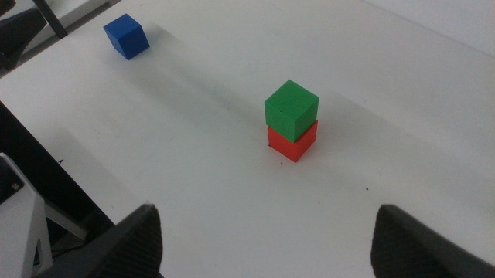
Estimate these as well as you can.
[request] Splitting the image with a vertical line between the green cube located at 291,105 and the blue cube located at 124,31, is the green cube located at 291,105 in the right or left part?
Options: left | right
[reply] right
[request] When the blue cube located at 124,31 is dragged toward the photo's centre, which side of it leads, left or right?
Options: right | left
[reply] right
